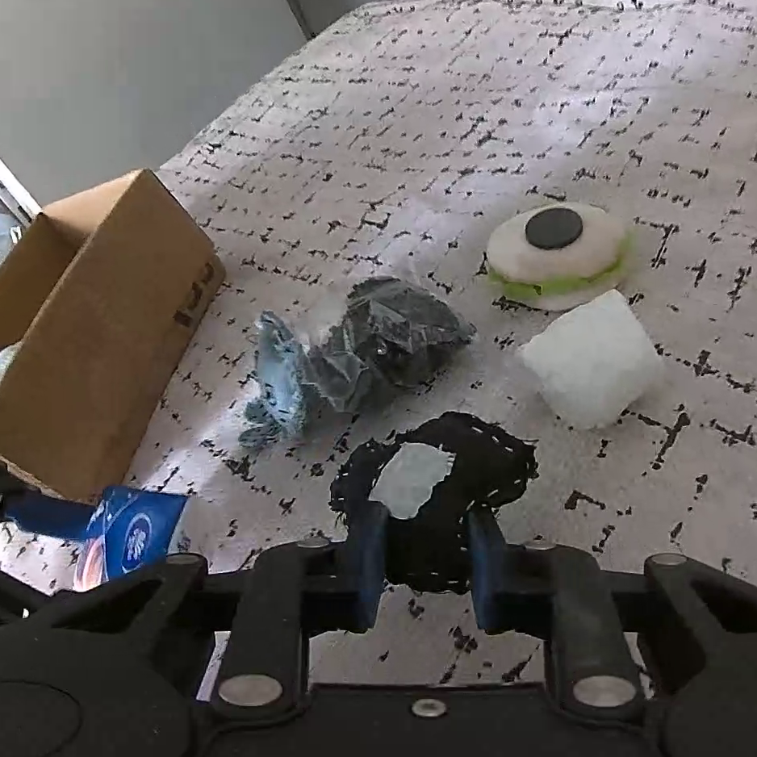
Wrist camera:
Is the white soft block at x=593, y=359's pixel x-coordinate greater than half the image width?
Answer:
yes
To push the white soft block at x=593, y=359 off the nearer of the photo's left and right edges, which side of it do I poke, left or right?
Answer:
left
